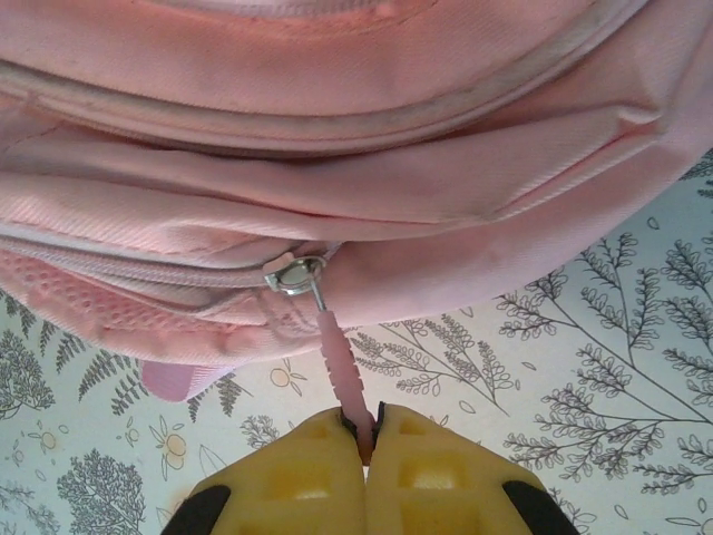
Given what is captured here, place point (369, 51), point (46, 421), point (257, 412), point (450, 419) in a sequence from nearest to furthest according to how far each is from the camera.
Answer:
point (369, 51) < point (450, 419) < point (257, 412) < point (46, 421)

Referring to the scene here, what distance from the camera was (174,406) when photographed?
0.198 m

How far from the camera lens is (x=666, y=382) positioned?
0.139 m

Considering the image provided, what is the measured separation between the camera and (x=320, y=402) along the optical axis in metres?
0.176

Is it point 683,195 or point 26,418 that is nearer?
point 683,195

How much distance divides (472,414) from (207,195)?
12.2cm

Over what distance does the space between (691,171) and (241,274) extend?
0.135m

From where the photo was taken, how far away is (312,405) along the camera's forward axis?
6.99 inches

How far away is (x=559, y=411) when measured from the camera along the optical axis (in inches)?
5.90

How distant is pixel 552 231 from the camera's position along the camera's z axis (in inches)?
4.11

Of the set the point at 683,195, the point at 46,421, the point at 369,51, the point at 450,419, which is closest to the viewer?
the point at 369,51

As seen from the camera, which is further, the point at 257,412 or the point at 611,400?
the point at 257,412

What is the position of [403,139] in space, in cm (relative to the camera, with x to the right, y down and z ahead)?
(1.0, -2.8, 9.6)

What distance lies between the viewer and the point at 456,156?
0.095m

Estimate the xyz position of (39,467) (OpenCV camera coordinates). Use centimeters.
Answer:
(-17.1, 10.7, 23.0)

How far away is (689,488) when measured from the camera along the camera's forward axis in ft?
0.463

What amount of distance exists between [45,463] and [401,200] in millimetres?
251

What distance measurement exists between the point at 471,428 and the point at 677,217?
3.85 inches

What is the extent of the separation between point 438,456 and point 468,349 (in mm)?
89

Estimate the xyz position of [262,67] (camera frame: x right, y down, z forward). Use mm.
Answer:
(-20, -42, 91)

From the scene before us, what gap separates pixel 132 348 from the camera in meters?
0.112

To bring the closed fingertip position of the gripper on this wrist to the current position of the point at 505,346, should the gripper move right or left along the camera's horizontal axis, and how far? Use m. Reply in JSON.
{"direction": "right", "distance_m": 0.050}

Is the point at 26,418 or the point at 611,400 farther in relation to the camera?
the point at 26,418

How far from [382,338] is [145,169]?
10.4 centimetres

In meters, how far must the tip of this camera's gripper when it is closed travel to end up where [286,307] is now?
0.035

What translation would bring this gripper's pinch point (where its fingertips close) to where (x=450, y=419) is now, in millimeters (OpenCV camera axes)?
(33, 21, 68)

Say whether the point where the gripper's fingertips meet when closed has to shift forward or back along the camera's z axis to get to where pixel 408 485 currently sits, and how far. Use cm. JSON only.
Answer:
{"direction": "back", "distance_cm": 2.3}
